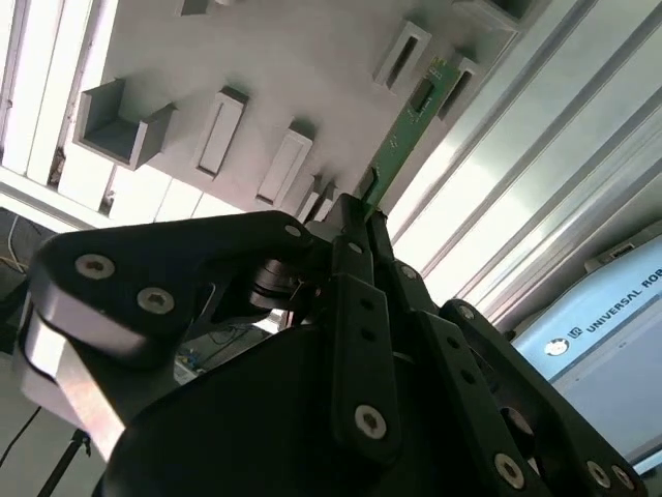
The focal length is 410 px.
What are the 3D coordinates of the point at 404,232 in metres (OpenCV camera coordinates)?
(0.057, -0.010, 0.312)

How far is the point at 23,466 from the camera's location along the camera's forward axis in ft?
4.36

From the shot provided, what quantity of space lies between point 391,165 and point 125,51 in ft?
0.62

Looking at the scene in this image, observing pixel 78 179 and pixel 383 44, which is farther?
pixel 78 179

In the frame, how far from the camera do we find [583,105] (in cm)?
25.8

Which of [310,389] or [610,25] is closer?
[310,389]

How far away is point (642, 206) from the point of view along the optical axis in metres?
0.29

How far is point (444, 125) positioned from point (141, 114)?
197mm

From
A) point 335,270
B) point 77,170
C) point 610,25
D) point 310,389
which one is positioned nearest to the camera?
point 310,389

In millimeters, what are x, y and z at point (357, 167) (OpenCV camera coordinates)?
(19, -53, 279)

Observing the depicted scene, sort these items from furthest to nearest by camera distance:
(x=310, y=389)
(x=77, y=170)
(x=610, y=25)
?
1. (x=77, y=170)
2. (x=610, y=25)
3. (x=310, y=389)

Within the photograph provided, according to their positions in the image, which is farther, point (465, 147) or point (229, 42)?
point (465, 147)

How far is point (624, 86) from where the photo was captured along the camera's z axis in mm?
251

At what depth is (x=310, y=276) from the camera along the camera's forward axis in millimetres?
118

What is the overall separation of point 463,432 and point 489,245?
0.872ft

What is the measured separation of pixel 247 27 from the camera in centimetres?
23.7

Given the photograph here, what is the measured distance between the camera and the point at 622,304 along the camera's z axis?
0.958ft

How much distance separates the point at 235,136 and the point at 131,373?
222 mm

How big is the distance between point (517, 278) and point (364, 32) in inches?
8.67

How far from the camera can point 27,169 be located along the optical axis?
29.9cm

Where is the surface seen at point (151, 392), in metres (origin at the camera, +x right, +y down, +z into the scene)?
(-0.030, 0.025, 0.069)

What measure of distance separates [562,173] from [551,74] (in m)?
0.07

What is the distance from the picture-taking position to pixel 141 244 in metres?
0.08
